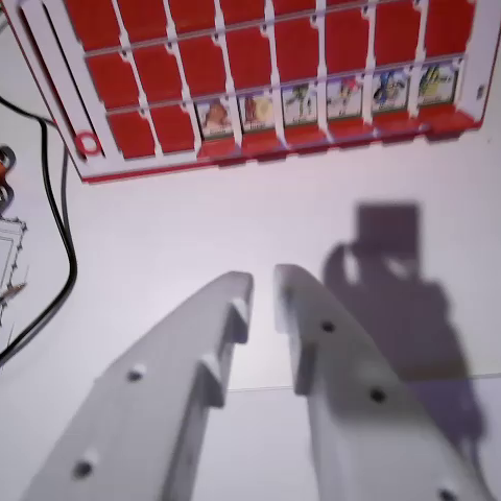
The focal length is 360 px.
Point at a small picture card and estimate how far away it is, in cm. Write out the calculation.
Location: (389, 84)
Opposite edges: (390, 70), (390, 111)
Size in the image = 111 - 70 = 41 px
Real size: about 2.7 cm
Depth = focal length * real size / size in the image = 360 * 2.7 / 41 = 23.7 cm
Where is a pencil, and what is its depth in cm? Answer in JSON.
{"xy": [12, 291], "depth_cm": 30.0}
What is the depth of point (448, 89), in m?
0.253
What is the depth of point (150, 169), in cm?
29.0
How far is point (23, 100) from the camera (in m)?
0.326
